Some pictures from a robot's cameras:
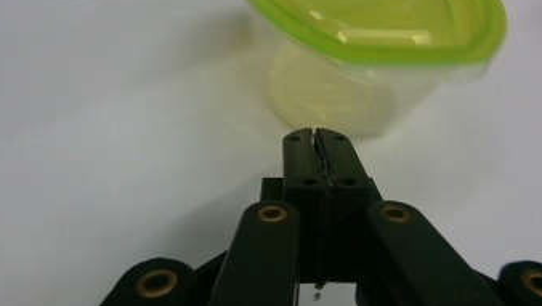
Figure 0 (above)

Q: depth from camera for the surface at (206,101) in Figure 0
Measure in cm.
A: 16.7 centimetres.
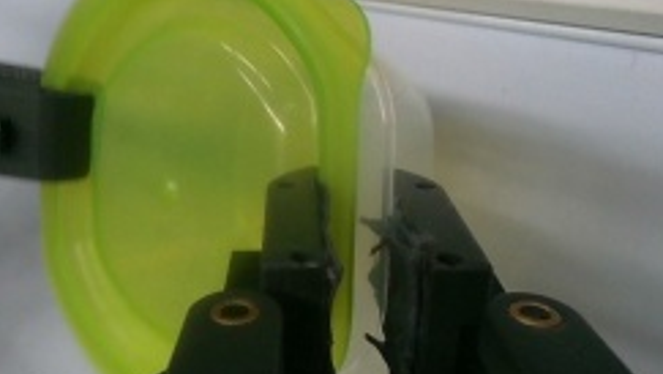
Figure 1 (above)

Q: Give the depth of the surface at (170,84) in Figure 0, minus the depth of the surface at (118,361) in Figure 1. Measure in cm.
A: 2.5 centimetres.
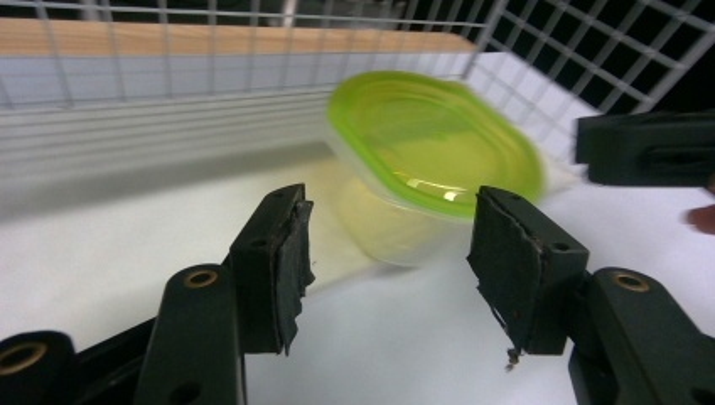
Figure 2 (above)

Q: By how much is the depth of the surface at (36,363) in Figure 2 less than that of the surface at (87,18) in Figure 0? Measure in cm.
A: 13.8 centimetres.
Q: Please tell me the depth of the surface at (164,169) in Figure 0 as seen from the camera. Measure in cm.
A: 14.5 centimetres.
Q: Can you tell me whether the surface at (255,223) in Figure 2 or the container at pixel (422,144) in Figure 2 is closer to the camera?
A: The surface at (255,223) in Figure 2.
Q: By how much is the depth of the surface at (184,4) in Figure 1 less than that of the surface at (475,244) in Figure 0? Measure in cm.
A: 2.6 centimetres.
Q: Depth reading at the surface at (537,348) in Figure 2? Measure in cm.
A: 8.0 centimetres.
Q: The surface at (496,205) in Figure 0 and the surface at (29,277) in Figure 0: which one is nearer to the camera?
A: The surface at (29,277) in Figure 0.
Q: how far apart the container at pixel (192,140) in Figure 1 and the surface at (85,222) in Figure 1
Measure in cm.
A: 4.4 centimetres.
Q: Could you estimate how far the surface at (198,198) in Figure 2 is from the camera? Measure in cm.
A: 18.5 centimetres.
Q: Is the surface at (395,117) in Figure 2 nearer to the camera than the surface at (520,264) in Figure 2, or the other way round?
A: The surface at (520,264) in Figure 2.
